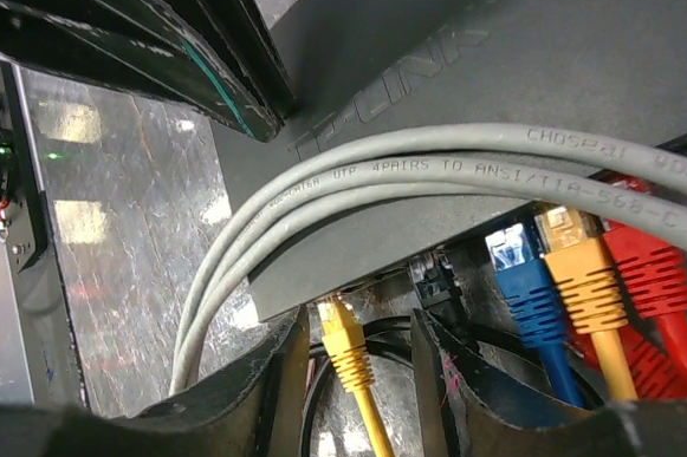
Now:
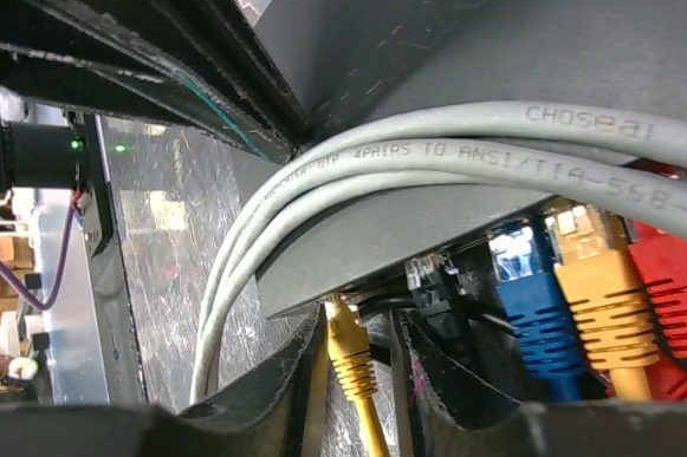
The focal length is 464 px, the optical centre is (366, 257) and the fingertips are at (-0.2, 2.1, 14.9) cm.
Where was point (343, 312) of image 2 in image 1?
[341, 311]
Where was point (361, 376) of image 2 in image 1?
[360, 368]
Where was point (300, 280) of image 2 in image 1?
[300, 281]
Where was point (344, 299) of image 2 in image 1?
[341, 298]
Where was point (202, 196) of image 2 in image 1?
[168, 207]
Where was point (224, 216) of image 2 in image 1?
[194, 227]
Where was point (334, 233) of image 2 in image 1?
[338, 236]
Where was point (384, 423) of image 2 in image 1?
[382, 409]
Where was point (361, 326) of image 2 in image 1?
[357, 323]
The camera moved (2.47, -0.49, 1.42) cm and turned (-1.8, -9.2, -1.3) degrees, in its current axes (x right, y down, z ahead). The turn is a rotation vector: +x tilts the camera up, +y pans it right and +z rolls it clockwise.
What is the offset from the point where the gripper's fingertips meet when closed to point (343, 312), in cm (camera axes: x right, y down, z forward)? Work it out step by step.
Same point in image 1: (341, 311)
Lens distortion: small
With the camera's turn undone = (341, 311) rotated by (1.8, 9.2, 1.3) degrees = (415, 297)
Parallax in x = 415 - 343 = 72 px
Pixels from centre = 415 - 366 = 49 px
Depth = (focal length * move right - pixels from centre * move ahead) / parallax = (464 * 2.47 - 49 * 1.42) / 72 = (1146.08 - 69.58) / 72 = 1076.5 / 72 = 15.0 cm
Right of the camera = (x - centre x) * depth / focal length = (343 - 366) * 15.0 / 464 = -0.7 cm
Down from the camera = (y - centre y) * depth / focal length = (312 - 257) * 15.0 / 464 = 1.8 cm
From the fingertips = (right, down, depth) - fingertips = (-0.7, 1.8, 15.0) - (-0.2, 2.1, 14.9) = (-0.5, -0.3, 0.1) cm
Between the fingers? yes
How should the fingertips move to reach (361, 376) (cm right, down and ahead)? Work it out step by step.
Same point in image 1: (360, 368)
Lens distortion: small
With the camera's turn undone = (360, 368) rotated by (1.8, 9.2, 1.3) degrees = (432, 354)
Parallax in x = 432 - 361 = 71 px
Pixels from centre = 432 - 366 = 66 px
Depth = (focal length * move right - pixels from centre * move ahead) / parallax = (464 * 2.47 - 66 * 1.42) / 71 = (1146.08 - 93.72) / 71 = 1052.36 / 71 = 14.8 cm
Right of the camera = (x - centre x) * depth / focal length = (361 - 366) * 14.8 / 464 = -0.2 cm
Down from the camera = (y - centre y) * depth / focal length = (376 - 257) * 14.8 / 464 = 3.8 cm
From the fingertips = (right, down, depth) - fingertips = (-0.2, 3.8, 14.8) - (-0.2, 2.1, 14.9) = (0.0, 1.7, -0.1) cm
Between the fingers? maybe
